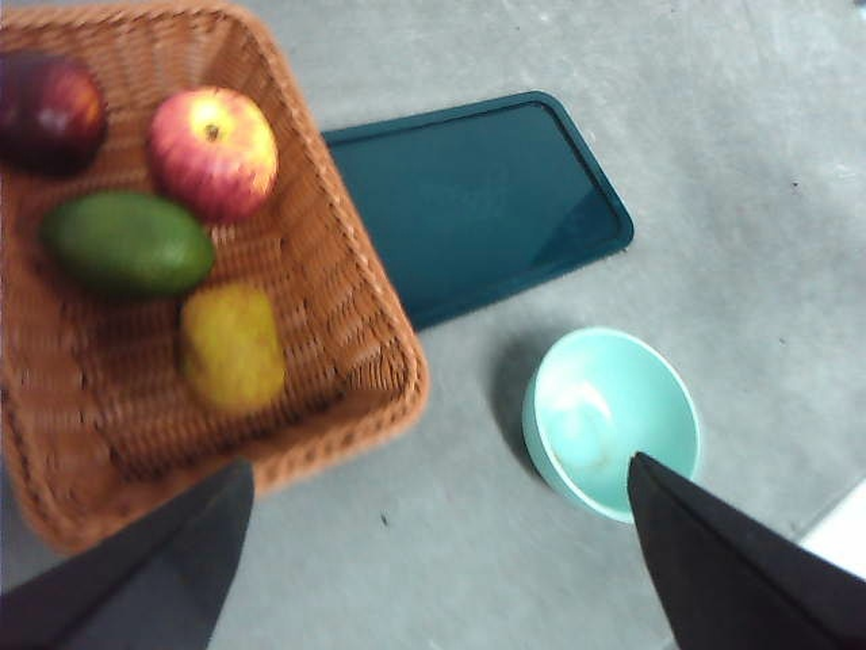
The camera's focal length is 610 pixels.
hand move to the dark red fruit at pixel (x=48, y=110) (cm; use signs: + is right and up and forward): (-20.8, 6.4, 23.6)
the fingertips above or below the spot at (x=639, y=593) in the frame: above
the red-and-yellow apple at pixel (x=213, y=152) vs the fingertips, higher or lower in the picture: higher
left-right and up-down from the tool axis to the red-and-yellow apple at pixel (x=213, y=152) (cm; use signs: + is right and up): (-12.6, 4.2)
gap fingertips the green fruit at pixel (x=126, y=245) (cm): 26.0
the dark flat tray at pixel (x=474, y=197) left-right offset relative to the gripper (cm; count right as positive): 2.3
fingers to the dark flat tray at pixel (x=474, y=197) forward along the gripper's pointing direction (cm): 38.1
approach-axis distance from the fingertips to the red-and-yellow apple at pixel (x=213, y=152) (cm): 24.2
